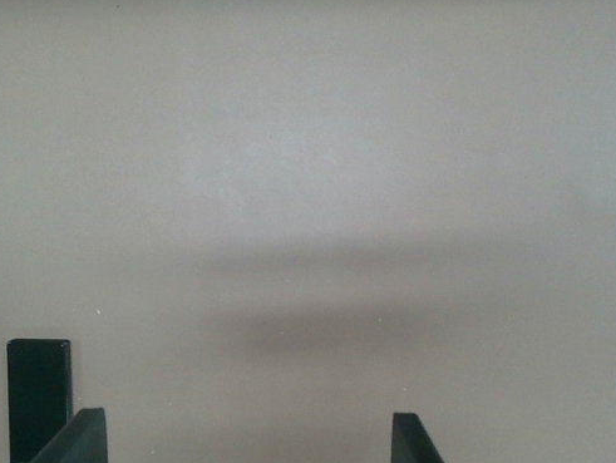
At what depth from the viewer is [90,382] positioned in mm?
554

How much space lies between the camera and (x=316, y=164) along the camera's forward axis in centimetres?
54.5

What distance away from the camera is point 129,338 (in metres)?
0.552

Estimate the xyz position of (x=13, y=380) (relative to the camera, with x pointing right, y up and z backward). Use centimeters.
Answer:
(-34.4, -17.4, -54.2)

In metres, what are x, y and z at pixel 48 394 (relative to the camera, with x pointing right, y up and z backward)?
(-0.303, -0.190, -0.544)

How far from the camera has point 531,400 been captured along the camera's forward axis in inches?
22.32

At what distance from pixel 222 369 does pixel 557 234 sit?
411 millimetres

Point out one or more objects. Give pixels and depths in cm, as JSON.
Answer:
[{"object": "phone", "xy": [39, 398], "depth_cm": 54.4}]

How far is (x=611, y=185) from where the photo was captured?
21.83 inches

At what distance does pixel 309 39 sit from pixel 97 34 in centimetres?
23.5

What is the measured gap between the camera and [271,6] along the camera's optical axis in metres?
0.534

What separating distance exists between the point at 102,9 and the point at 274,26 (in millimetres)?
191

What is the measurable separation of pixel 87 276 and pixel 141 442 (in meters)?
0.207

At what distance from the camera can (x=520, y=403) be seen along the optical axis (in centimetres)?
56.7

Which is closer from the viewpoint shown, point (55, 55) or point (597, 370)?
point (55, 55)

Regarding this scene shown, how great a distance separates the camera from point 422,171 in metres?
0.548
